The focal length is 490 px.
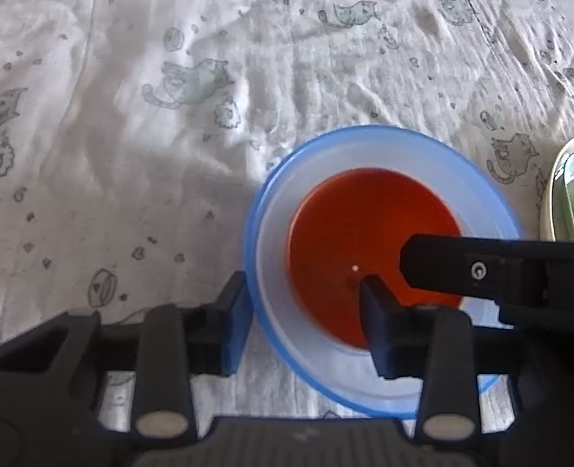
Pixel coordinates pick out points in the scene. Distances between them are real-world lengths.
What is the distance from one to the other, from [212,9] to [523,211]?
0.690 ft

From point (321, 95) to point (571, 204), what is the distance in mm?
163

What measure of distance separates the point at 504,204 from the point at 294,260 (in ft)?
0.258

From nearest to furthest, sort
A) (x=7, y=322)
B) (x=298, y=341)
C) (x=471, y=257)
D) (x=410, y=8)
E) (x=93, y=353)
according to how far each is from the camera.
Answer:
(x=93, y=353) → (x=471, y=257) → (x=298, y=341) → (x=7, y=322) → (x=410, y=8)

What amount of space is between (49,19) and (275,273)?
19.2 cm

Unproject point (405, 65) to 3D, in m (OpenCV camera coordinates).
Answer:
(0.071, -0.100, 0.275)

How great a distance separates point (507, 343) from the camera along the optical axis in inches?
3.59

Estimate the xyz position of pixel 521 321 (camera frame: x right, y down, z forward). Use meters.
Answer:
(0.046, 0.019, 0.089)

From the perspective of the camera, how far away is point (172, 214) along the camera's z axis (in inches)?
7.85

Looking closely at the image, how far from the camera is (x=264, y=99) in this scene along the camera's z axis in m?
0.236

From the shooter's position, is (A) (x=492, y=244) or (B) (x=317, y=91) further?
(B) (x=317, y=91)

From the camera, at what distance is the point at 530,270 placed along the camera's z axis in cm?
9.0

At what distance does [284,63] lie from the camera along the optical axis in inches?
9.82

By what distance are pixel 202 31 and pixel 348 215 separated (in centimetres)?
14.8

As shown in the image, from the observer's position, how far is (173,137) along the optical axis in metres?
0.213

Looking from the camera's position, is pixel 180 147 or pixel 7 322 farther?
pixel 180 147

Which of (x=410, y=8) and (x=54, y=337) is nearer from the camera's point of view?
(x=54, y=337)

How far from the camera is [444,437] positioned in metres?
0.062

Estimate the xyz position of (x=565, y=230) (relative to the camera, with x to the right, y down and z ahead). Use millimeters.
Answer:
(150, 2, 235)

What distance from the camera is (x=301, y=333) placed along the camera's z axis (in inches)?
5.64

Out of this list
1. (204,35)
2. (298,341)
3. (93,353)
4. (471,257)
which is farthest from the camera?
(204,35)

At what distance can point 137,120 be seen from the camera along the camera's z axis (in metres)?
0.211

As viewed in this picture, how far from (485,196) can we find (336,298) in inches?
2.58
